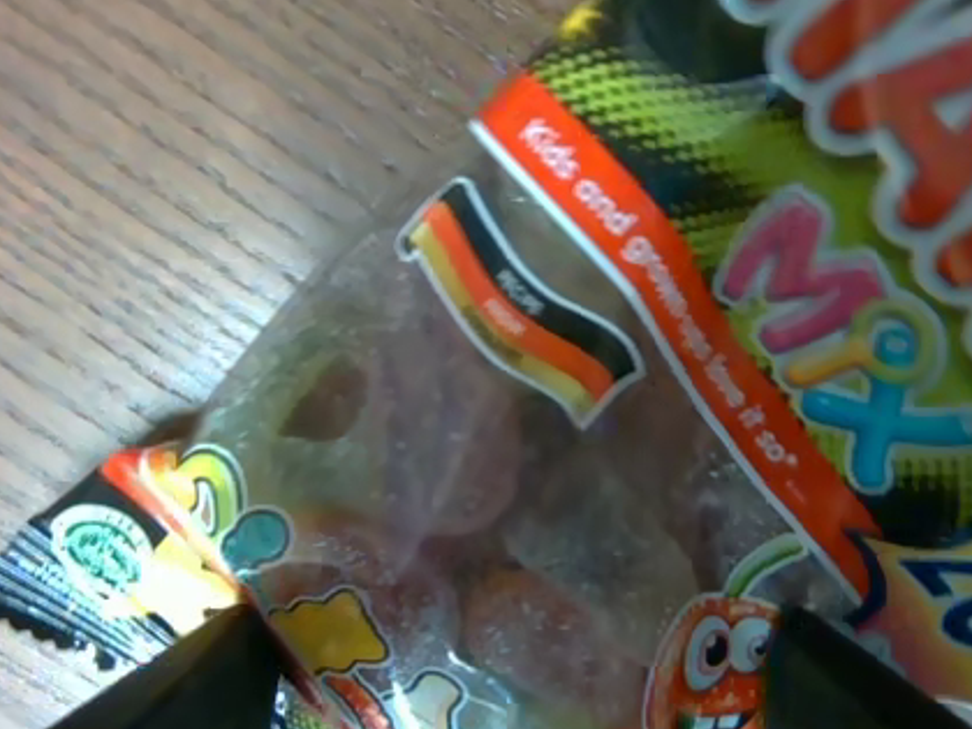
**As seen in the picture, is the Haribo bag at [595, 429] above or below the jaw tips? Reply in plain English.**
In the picture, the Haribo bag at [595, 429] is above the jaw tips.

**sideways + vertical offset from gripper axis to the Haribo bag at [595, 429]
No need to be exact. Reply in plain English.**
To aim the arm at the Haribo bag at [595, 429], jog it 1 cm right and 3 cm up.

